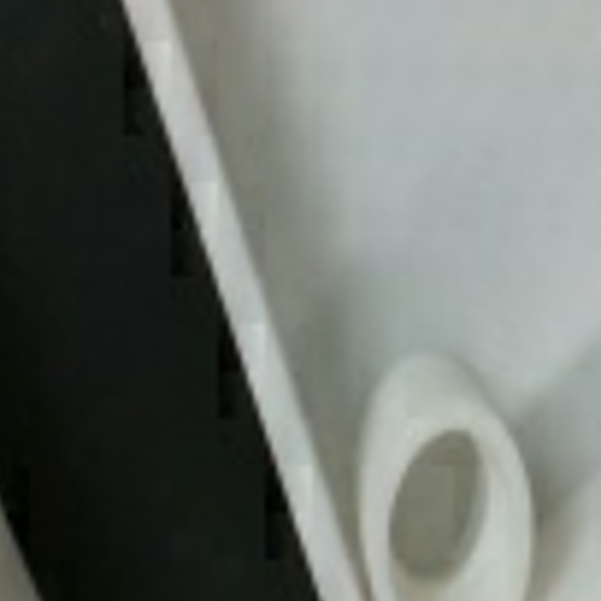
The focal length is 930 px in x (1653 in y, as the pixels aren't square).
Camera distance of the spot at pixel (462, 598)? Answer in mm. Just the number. 186
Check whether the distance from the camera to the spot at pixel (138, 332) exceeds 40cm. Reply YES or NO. NO
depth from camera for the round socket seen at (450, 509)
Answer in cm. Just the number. 20.6
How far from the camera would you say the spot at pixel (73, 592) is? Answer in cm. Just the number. 20.1
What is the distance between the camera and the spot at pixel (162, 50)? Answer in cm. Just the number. 16.3
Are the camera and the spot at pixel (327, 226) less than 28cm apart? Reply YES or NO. YES
